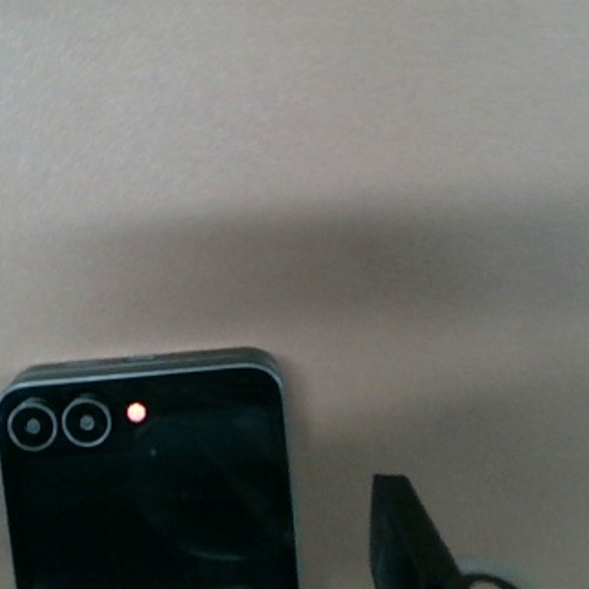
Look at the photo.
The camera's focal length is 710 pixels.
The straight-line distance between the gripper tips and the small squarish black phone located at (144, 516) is 19 mm.
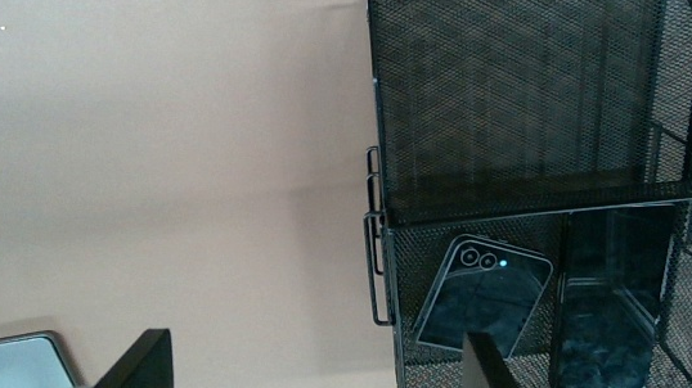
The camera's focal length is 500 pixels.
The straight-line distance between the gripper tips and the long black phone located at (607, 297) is 260 mm.
